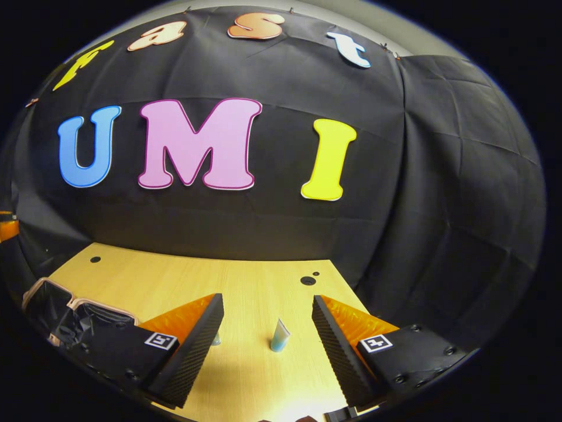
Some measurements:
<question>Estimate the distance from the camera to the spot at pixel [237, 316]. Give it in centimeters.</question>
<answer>40.1</answer>
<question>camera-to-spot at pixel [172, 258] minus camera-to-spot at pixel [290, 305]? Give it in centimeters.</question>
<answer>12.6</answer>
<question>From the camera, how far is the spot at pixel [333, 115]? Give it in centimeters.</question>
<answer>52.3</answer>
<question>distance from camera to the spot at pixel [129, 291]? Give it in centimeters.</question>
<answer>37.6</answer>
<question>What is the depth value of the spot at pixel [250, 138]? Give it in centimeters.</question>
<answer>49.2</answer>
